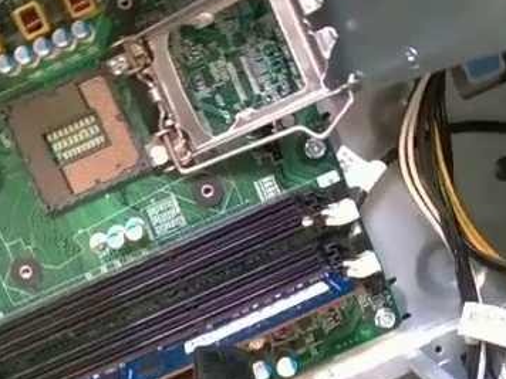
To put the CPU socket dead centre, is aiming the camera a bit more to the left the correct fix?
Yes

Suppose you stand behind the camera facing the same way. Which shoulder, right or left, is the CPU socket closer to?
Left

